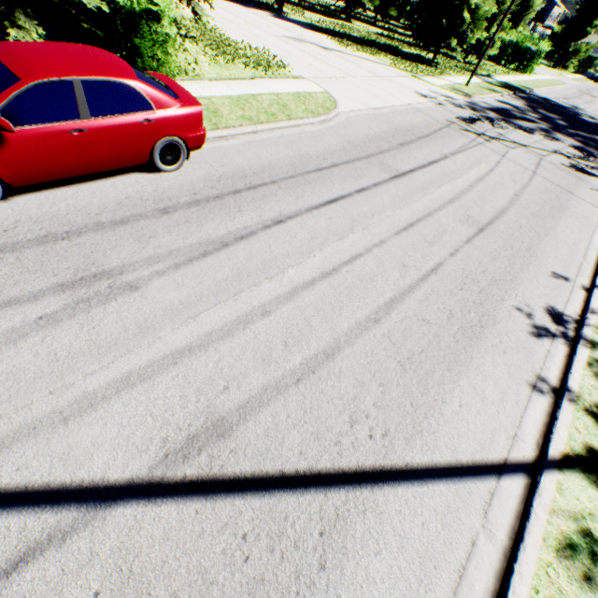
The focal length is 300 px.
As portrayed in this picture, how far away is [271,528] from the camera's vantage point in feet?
9.26

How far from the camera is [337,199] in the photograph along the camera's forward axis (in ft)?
22.8

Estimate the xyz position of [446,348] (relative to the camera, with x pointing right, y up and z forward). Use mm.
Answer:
(2351, -799, 4777)

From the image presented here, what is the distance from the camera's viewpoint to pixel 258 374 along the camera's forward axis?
12.4 feet

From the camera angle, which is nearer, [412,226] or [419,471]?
[419,471]

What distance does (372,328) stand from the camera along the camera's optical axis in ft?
15.4

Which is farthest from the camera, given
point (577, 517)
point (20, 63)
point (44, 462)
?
point (20, 63)

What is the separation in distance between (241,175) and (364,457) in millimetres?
5980

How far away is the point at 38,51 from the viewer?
4.47m

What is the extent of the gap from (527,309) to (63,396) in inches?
299

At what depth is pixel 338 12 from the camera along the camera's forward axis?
3111 cm

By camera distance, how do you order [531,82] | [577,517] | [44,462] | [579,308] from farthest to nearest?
[531,82], [579,308], [577,517], [44,462]

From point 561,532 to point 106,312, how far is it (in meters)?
5.89

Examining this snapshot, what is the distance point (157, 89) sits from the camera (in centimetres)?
520

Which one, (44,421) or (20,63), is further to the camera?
(20,63)

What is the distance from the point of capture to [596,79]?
52.9 metres

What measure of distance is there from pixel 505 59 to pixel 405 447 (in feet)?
161

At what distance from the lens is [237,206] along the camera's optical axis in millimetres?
5910

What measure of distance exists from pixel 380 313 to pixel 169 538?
12.7 ft

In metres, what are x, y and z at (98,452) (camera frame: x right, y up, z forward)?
(-1.93, -1.48, 2.88)

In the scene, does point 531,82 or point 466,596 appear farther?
point 531,82

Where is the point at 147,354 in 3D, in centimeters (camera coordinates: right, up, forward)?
(-183, -67, 360)

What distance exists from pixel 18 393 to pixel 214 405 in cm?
194
